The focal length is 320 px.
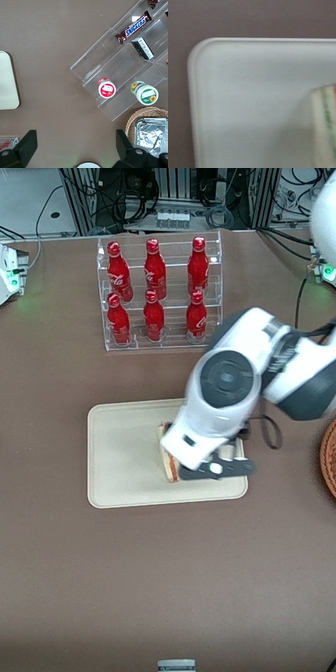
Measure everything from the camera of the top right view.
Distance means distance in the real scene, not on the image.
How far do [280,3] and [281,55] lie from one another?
57 millimetres

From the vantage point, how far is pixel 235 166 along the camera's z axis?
0.402 m

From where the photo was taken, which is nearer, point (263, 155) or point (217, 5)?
point (217, 5)

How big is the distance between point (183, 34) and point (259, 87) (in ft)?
0.338

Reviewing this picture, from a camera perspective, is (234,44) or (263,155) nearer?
(234,44)

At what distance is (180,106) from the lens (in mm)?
391

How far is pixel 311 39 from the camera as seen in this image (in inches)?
14.05

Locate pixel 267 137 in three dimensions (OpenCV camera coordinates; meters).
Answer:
(0.019, 0.067, 0.390)

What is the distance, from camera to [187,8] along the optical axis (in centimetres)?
36.4

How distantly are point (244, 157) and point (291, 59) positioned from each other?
0.136 m

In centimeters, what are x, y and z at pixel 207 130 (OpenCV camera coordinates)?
(-5.2, 5.7, 39.3)

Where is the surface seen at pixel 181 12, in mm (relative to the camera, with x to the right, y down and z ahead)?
(-76, -78, 366)

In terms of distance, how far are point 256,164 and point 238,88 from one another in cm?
10.0

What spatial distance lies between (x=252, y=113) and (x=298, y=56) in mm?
87

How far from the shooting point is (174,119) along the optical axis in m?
0.396

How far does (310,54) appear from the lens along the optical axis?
1.189 ft

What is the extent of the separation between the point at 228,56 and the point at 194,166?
0.147 m

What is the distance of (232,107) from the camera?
385 millimetres

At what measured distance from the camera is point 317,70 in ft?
1.200

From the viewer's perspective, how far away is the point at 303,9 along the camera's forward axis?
0.353m
